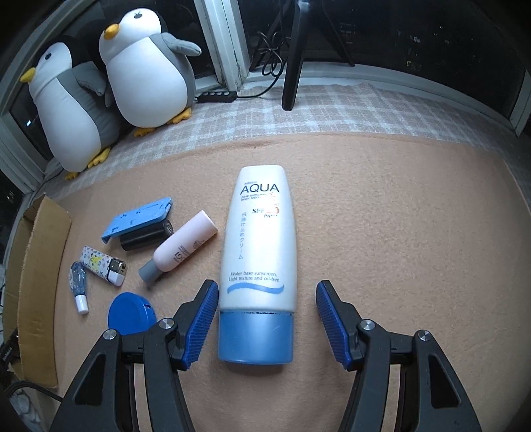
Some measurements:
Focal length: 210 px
Input: Do you know how wide the sunscreen tube is?
Output: Something like 4.5 cm.
Input: How far from the camera would you say the sunscreen tube is?
Output: Roughly 11.6 cm from the viewpoint.
